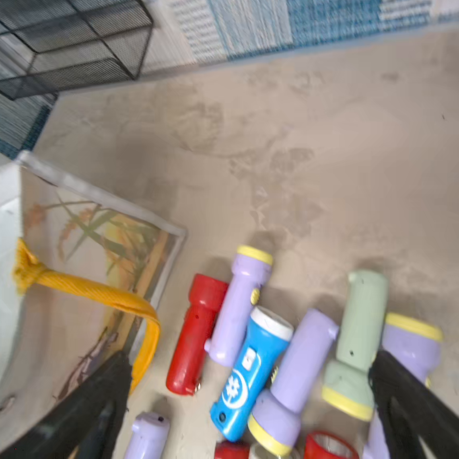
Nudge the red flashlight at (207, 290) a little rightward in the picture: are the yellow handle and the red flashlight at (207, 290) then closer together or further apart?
further apart

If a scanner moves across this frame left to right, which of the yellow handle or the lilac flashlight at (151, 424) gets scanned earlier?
the yellow handle

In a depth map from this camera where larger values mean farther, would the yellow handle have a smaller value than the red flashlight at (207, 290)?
yes

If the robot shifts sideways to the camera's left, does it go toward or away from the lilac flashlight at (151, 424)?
toward

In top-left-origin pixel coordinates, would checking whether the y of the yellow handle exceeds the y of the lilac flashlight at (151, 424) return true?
no

